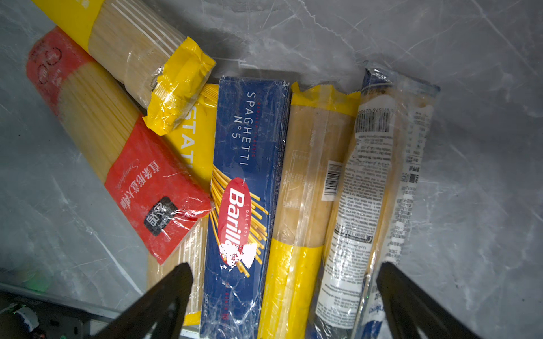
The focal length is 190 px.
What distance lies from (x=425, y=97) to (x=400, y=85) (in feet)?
0.097

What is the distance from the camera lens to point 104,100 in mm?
207

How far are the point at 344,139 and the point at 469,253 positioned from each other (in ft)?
0.582

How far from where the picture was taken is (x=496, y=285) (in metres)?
0.201

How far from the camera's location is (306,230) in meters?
0.189

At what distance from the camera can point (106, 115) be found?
0.671 ft

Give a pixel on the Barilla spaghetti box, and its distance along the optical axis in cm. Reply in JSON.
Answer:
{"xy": [247, 176], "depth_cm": 19.0}

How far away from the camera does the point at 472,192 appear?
199 millimetres

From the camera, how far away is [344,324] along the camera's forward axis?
0.182 metres

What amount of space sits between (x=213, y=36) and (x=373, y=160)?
219mm

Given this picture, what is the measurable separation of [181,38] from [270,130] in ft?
0.382

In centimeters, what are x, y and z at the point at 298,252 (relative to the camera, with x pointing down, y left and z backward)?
(8.3, -1.5, -19.0)

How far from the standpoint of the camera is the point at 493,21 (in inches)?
7.37

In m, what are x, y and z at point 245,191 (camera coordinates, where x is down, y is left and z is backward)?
(0.027, 0.038, -0.190)

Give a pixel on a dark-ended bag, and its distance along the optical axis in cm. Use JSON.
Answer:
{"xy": [376, 176], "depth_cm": 17.1}

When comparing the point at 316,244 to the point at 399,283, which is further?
the point at 316,244

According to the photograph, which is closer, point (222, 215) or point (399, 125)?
point (399, 125)

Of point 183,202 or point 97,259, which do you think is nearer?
point 183,202

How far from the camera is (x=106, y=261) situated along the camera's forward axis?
26.1 cm
